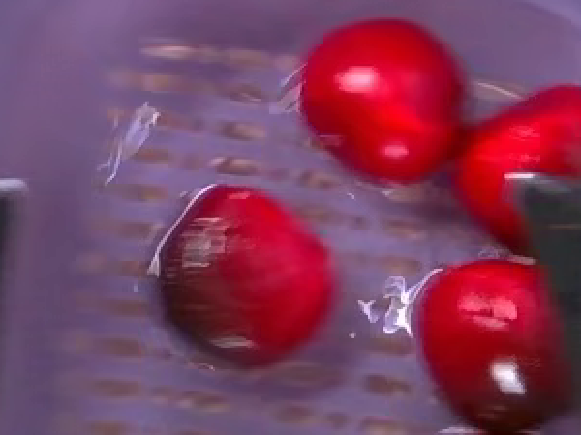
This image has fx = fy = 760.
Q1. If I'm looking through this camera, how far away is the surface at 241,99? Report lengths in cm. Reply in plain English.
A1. Approximately 16.0 cm.

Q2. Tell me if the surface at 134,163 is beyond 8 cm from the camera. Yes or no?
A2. yes

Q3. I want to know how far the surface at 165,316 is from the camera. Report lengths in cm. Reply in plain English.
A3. Roughly 14.9 cm from the viewpoint.

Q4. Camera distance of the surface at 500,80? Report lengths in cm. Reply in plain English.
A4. Looks like 16.5 cm.

